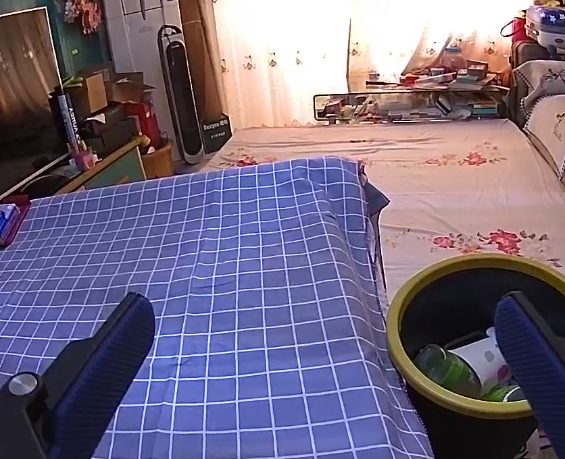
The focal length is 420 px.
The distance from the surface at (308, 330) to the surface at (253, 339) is 5 cm.
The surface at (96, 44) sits 244 cm from the camera.
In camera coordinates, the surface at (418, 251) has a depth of 131 cm.
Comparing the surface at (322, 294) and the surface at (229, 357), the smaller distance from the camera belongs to the surface at (229, 357).
